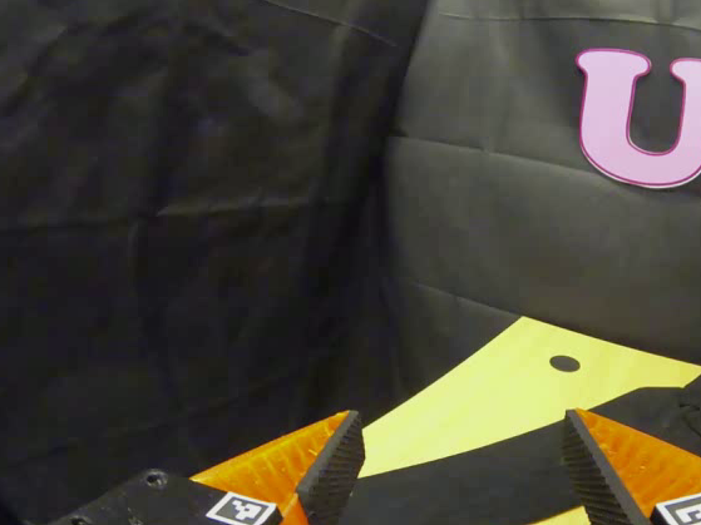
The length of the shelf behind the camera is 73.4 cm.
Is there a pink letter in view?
Yes, a pink letter is at the upper right.
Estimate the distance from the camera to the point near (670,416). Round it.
36 cm
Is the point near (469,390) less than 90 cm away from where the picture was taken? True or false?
true
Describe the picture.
Two orange and black gripper fingers reach toward a yellow surface with a dark round spot, in front of black and dark grey sheeting with a pink letter U on it.
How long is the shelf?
73.4 cm
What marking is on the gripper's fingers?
They carry square black-and-white printed markers.
